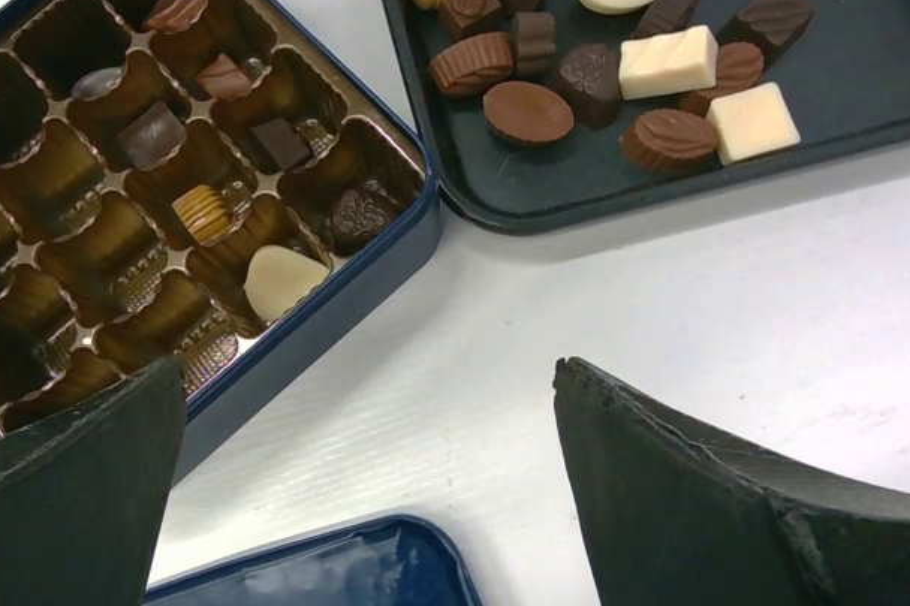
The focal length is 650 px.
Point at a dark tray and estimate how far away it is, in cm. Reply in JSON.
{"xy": [356, 590], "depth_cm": 24.7}
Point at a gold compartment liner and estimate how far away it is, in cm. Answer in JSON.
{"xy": [62, 286], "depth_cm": 24.6}
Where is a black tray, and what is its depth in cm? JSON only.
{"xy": [894, 74], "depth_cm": 26.8}
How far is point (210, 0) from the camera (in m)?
0.264
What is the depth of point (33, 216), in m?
0.268
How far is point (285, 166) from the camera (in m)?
0.260
